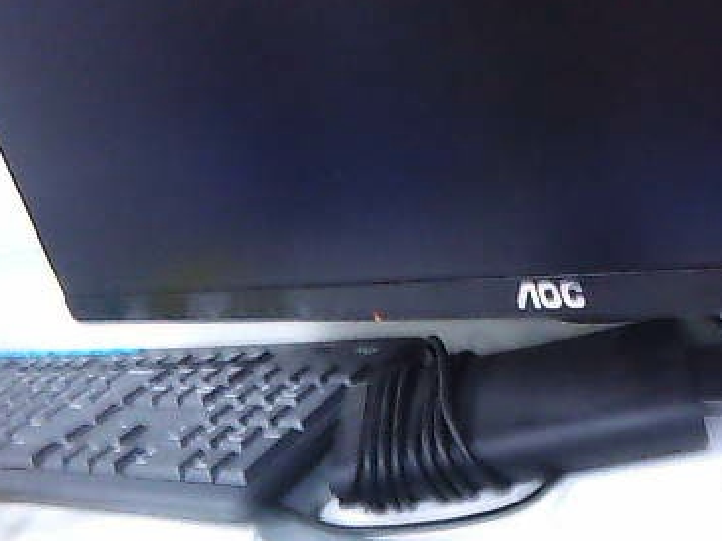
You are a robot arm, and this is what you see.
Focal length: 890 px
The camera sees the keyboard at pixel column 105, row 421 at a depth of 47 centimeters.
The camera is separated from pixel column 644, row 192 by 24 centimeters.
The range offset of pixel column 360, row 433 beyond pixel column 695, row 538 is 8 centimeters.
